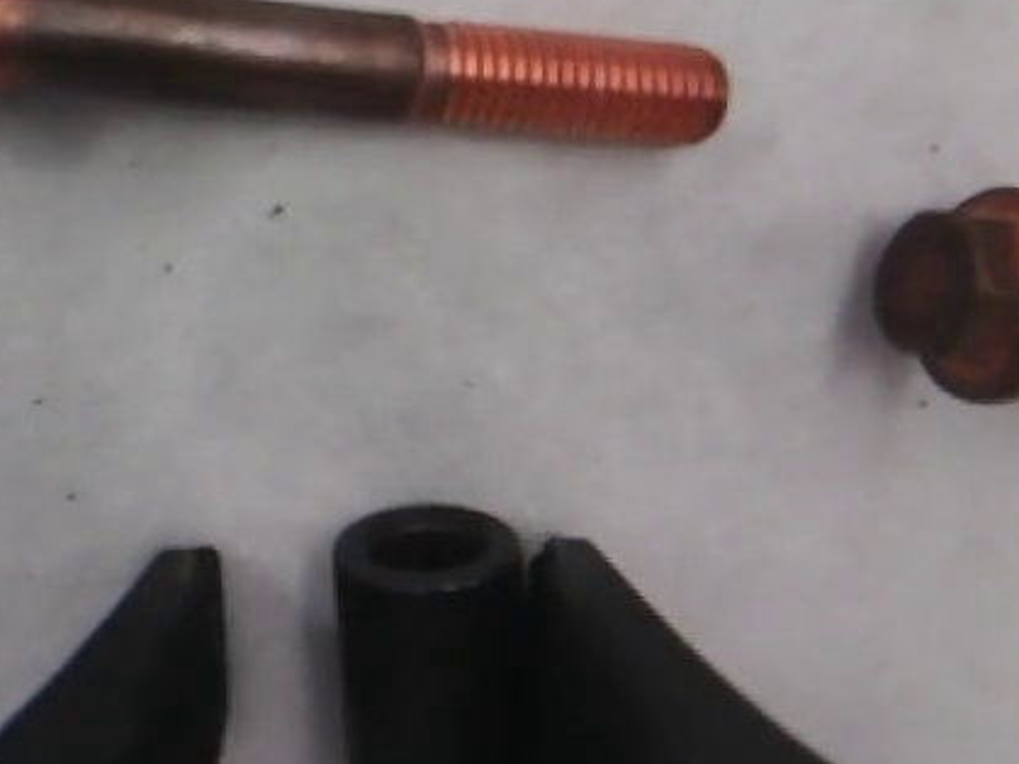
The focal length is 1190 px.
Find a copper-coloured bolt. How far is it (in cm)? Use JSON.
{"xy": [283, 35], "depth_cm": 10.3}
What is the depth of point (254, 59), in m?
0.102
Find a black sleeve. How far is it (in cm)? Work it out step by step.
Location: (431, 694)
Edges: (344, 705), (527, 700)
Size in pixels = √((527 − 344)² + (705 − 700)²) = 183 px
Real size ≈ 1.8 cm
Distance from the camera = focal length × real size / size in pixels = 1190 × 1.8 / 183 = 11.7 cm
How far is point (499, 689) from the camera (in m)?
0.111
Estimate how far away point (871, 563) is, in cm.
13.3
